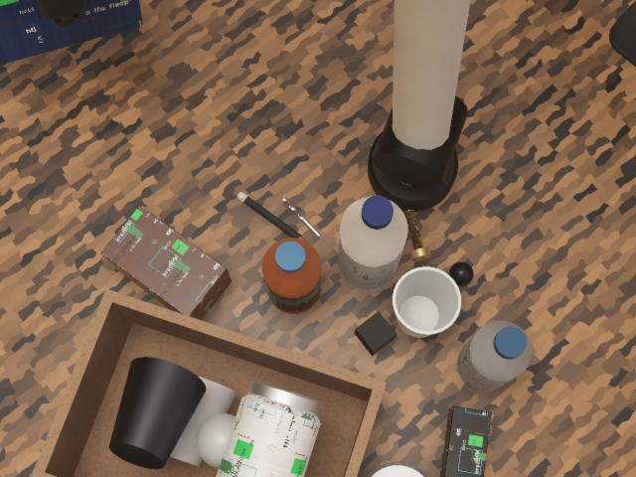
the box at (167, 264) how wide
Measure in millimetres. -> 71 millimeters
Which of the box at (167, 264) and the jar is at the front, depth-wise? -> the jar
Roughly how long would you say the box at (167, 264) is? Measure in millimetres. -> 131 millimeters
